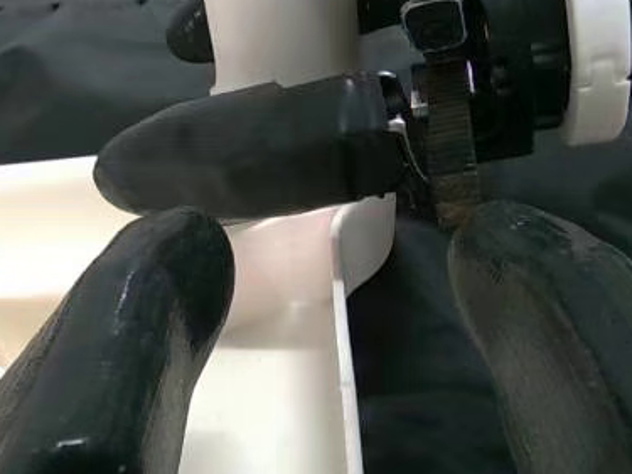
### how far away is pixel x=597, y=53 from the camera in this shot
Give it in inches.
5.2 inches

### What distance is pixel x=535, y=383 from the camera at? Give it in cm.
7.6 centimetres

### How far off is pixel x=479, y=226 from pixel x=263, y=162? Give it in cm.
5.0 centimetres

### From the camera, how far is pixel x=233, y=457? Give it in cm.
15.9 centimetres

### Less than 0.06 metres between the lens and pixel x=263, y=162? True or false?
false

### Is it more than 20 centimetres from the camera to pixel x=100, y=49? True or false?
true

